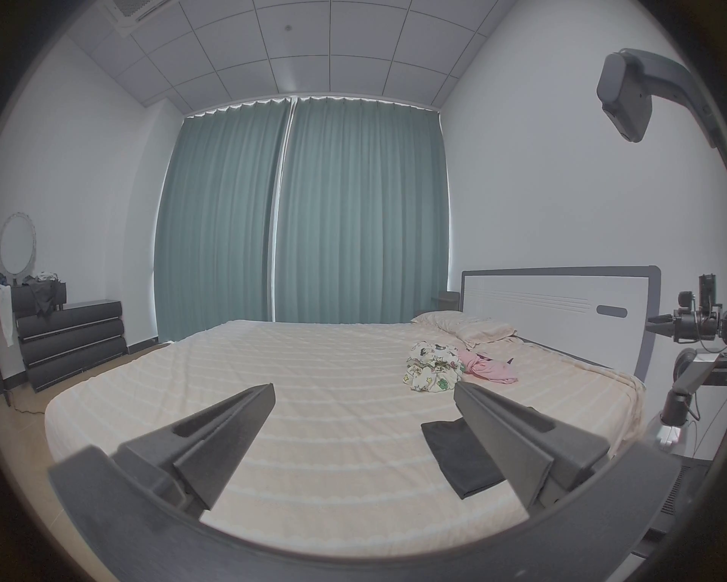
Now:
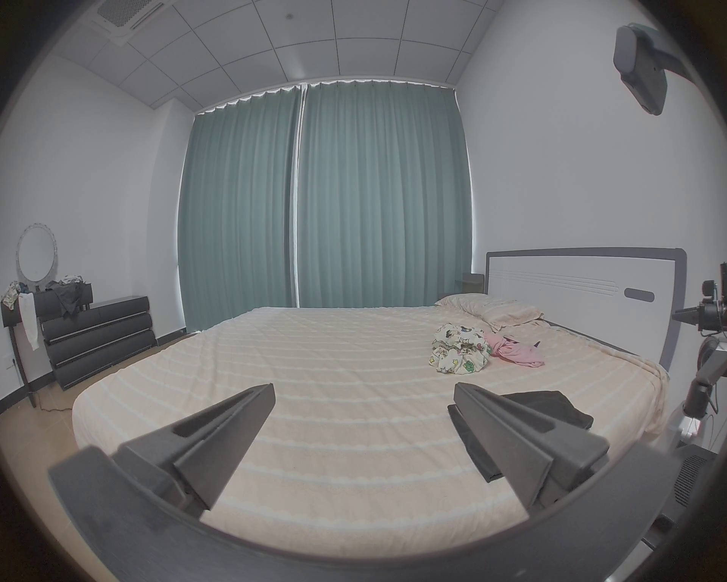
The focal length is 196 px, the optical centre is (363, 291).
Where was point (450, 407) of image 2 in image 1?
[423, 425]
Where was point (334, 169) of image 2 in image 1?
[317, 184]
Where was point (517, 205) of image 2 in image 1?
[492, 227]
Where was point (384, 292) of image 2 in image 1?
[361, 308]
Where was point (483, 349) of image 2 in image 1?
[456, 367]
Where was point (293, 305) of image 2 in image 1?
[269, 319]
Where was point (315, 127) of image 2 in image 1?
[301, 141]
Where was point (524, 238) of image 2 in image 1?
[498, 258]
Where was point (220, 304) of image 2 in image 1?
[194, 314]
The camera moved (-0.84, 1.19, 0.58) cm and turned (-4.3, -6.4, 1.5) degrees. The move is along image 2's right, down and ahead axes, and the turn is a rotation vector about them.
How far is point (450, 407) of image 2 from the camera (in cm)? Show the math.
Same point in image 1: (423, 425)
Lens distortion: too large to triangulate
Estimated depth ≈ 40.4 cm
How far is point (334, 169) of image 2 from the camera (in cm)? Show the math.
Same point in image 1: (317, 184)
Lens distortion: too large to triangulate
Estimated depth ≈ 173.5 cm
